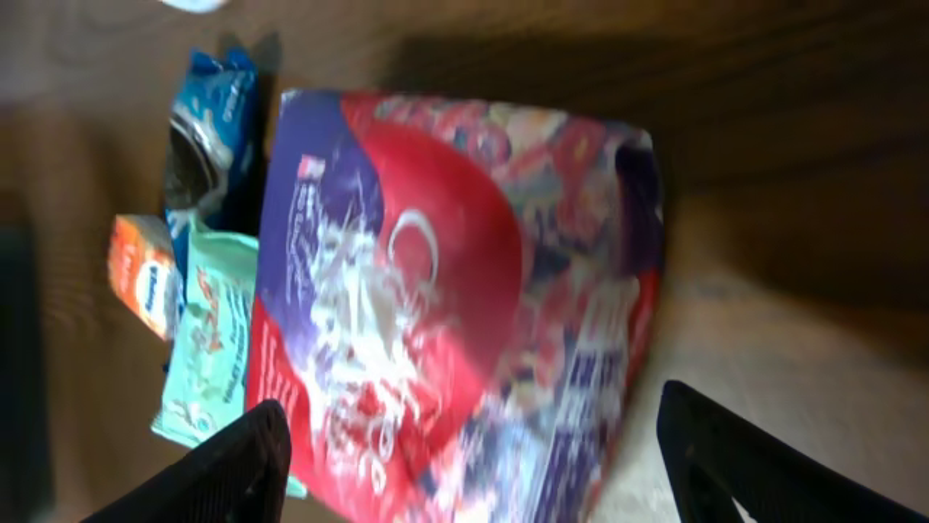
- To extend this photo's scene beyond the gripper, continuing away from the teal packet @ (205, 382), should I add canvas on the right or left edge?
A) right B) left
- A
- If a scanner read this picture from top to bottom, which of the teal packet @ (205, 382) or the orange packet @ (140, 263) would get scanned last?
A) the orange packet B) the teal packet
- B
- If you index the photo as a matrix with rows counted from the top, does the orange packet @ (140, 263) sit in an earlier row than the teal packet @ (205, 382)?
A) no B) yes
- B
